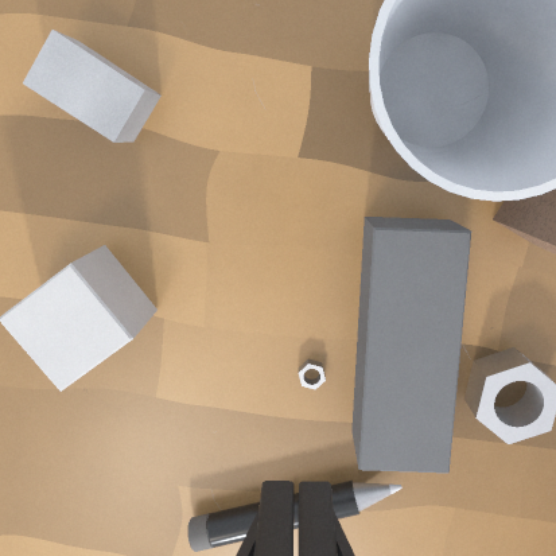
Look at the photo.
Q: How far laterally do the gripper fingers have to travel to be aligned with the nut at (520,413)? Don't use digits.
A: Twelve centimetres right
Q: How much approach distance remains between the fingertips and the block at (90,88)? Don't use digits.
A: Twelve centimetres
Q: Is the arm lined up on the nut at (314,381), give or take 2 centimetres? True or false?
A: False
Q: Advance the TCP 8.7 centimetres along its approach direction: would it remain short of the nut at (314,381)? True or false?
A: True
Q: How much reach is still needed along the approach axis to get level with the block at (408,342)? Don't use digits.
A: Eleven centimetres
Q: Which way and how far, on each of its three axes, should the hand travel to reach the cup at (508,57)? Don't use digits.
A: Nine centimetres right, twelve centimetres up, twelve centimetres forward
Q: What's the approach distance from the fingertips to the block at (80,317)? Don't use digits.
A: Eleven centimetres
